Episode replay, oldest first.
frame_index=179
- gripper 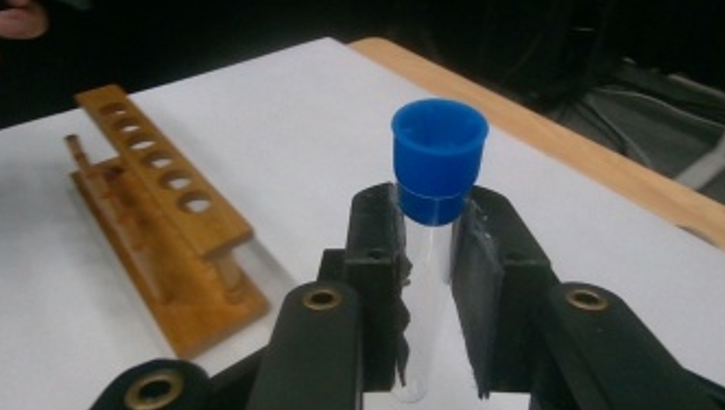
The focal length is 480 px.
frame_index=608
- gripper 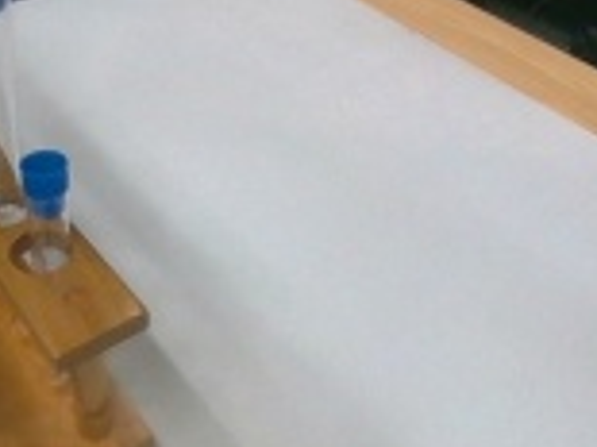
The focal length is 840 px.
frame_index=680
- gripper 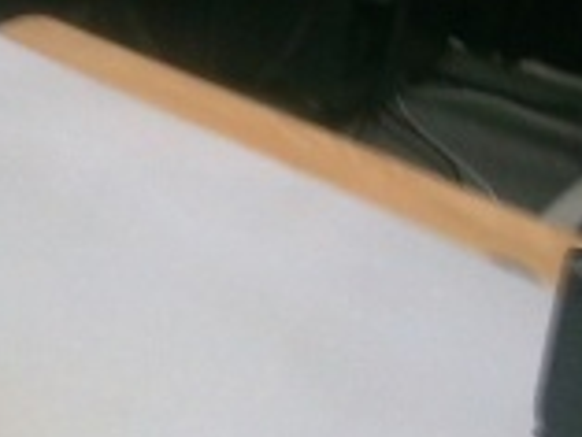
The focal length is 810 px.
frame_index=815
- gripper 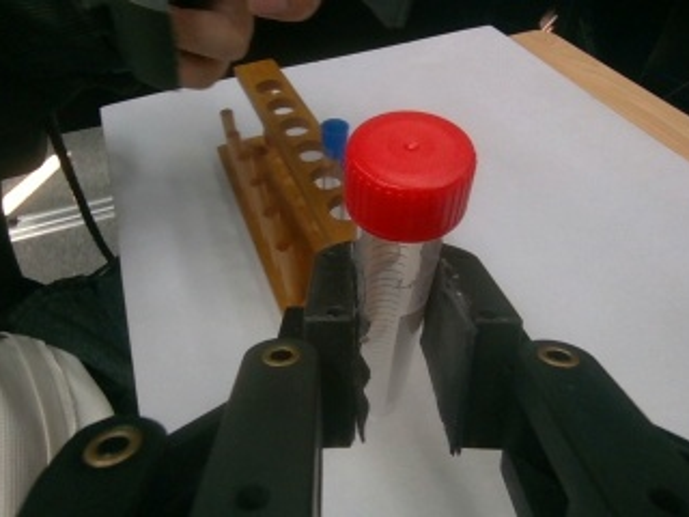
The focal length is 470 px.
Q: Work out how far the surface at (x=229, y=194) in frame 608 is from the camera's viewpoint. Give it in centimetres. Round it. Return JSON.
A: {"value_cm": 46}
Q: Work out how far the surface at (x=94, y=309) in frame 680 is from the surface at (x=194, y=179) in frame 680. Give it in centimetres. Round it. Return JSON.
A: {"value_cm": 15}
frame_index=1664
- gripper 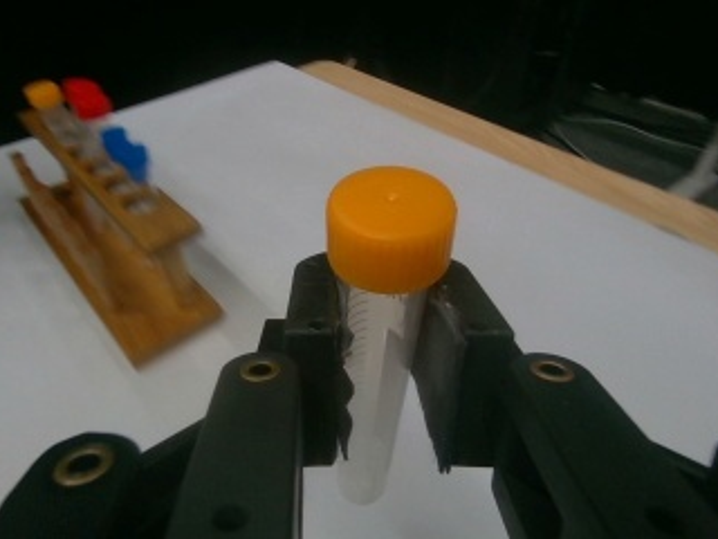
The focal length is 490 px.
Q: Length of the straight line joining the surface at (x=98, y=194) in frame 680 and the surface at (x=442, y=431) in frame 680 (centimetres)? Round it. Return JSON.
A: {"value_cm": 27}
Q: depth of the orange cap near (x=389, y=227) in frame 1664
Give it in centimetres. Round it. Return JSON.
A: {"value_cm": 6}
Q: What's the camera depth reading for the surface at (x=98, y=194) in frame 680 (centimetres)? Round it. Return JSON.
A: {"value_cm": 53}
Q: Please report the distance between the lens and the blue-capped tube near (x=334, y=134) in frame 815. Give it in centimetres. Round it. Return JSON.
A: {"value_cm": 26}
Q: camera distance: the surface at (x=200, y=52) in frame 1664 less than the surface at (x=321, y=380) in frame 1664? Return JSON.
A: {"value": false}
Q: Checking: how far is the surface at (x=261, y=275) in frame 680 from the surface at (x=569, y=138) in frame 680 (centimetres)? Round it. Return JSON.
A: {"value_cm": 175}
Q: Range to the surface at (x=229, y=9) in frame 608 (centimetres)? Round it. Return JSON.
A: {"value_cm": 61}
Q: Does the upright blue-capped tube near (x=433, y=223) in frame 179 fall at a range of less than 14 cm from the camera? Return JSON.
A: {"value": true}
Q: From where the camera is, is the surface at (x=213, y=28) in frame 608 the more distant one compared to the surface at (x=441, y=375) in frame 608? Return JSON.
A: {"value": true}
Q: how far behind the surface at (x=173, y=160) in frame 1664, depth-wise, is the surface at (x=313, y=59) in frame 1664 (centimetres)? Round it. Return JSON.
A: {"value_cm": 115}
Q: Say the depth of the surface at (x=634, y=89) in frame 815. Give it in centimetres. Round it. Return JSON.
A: {"value_cm": 55}
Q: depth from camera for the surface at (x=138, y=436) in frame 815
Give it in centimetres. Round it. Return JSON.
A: {"value_cm": 6}
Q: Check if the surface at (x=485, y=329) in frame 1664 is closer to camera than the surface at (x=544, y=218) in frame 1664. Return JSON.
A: {"value": true}
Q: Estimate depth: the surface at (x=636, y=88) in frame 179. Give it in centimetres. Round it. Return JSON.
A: {"value_cm": 191}
